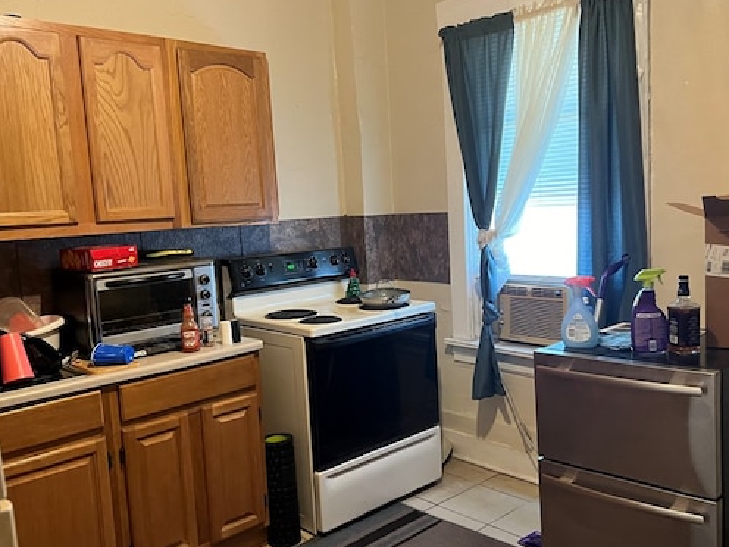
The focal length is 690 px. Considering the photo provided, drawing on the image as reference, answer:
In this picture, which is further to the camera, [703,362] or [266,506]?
[266,506]

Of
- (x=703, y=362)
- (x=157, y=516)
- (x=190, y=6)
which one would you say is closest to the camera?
(x=703, y=362)

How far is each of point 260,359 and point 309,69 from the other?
5.02 ft

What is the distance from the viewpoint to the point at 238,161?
295cm

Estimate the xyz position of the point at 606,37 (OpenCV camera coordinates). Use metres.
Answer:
(0.98, -0.95, 2.75)

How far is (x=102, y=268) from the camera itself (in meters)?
2.54

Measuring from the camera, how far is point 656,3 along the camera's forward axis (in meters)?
2.63

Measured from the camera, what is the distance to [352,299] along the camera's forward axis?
338 cm

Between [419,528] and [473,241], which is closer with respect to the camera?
[419,528]

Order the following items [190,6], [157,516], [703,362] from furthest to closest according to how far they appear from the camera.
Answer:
[190,6], [157,516], [703,362]

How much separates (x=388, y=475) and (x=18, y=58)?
2.19 metres

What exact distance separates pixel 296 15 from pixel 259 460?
2189mm

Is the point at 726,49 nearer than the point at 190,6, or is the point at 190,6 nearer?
the point at 726,49

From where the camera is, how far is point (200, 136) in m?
2.82

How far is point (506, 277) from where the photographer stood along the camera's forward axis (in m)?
3.34

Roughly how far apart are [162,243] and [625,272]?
1.96 m

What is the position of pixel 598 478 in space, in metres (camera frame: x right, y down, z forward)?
(0.79, 0.69, 2.28)

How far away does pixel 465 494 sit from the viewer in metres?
3.21

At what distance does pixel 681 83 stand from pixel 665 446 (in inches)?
54.5

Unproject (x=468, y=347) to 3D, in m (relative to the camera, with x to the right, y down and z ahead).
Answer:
(0.53, 0.38, 3.50)

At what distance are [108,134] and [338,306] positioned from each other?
130 cm

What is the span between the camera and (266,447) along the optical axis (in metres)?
2.84

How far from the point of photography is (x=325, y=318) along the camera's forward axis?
9.81 feet
